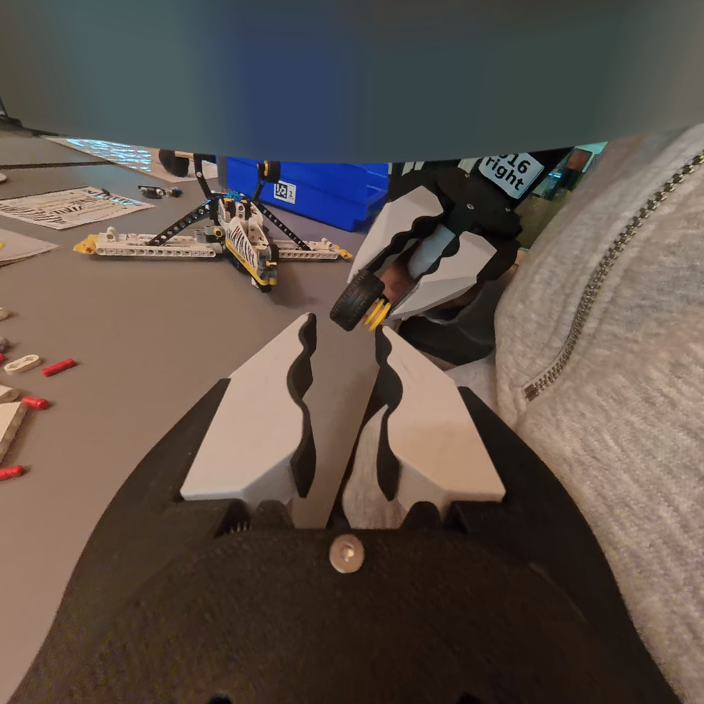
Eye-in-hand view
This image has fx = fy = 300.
1. The point at (449, 359) or the point at (552, 189): which one is nearer the camera? Reply in plain English.
That's the point at (449, 359).
2. Which object, the point at (693, 640) or the point at (347, 442), has more distance to the camera? Reply in plain English.
The point at (347, 442) is farther.
3. Depth check: which is nearer the camera, the point at (40, 350) or the point at (401, 488)? Reply in plain English.
It looks like the point at (401, 488) is nearer.
4. What's the camera depth reading for the point at (692, 425)? Reply in plain English.
Roughly 65 millimetres from the viewpoint.
5. Next, the distance between the point at (449, 359) and the point at (40, 350). Reply in plain English.
I get 316 millimetres.
